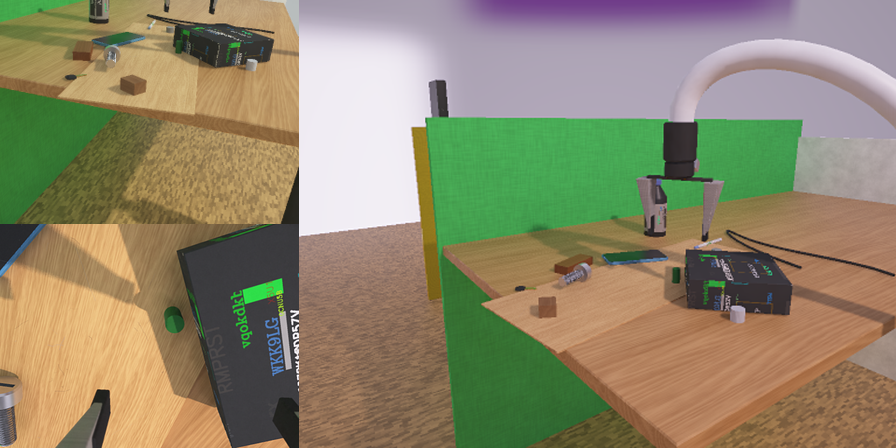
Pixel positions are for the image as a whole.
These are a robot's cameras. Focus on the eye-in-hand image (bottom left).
left or right from the fingertips to the bolt: left
vertical error from the tool axis to the bolt, wrist view (centimetres; use signs: + is up): -8.2
lateral move to align with the cap (centimetres; positive means left): 0.7
remaining stroke from fingertips to the bolt (centimetres): 7.9
